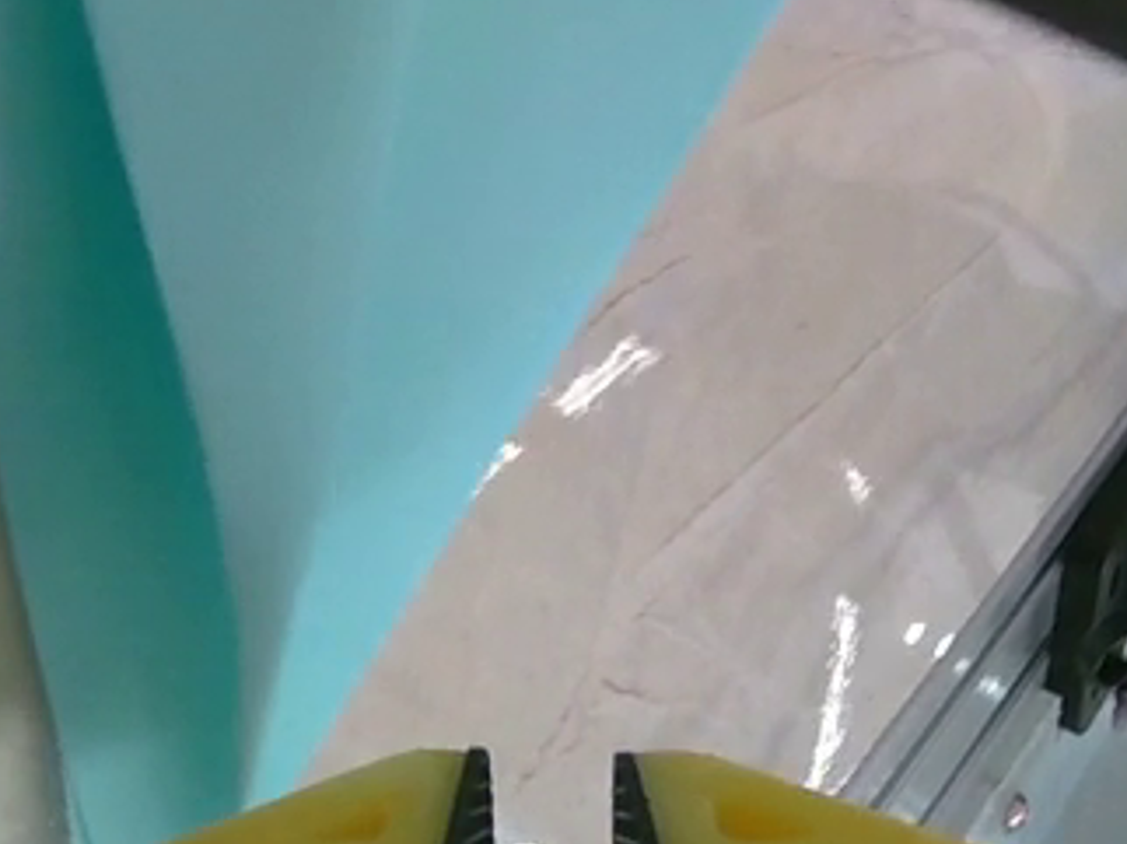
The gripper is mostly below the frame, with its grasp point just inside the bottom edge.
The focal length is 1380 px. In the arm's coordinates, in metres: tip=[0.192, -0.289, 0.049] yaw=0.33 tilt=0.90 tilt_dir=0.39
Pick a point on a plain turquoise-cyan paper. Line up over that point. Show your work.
Plain turquoise-cyan paper: at (414, 29)
Where the gripper would land: (224, 631)
Error right in the picture ≈ 0.024 m
Error up in the picture ≈ 0.046 m
Picture right, in the arm's axes = (cos(yaw), sin(yaw)) = (cos(0.33), sin(0.33)) = (0.946, 0.324)
Picture up, in the arm's axes = (-sin(yaw), cos(yaw)) = (-0.324, 0.946)
Move = error right × picture right + error up × picture up = 0.024 × (0.946, 0.324) + 0.046 × (-0.324, 0.946) = (0.008, 0.051) m
New position = tip + move = (0.192, -0.289) + (0.008, 0.051) = (0.200, -0.238) m
Length of the move = √(0.008² + 0.051²) = 0.052 m
Lined up before the move (within 0.02 m)? 0.052 ≥ 0.02, so no
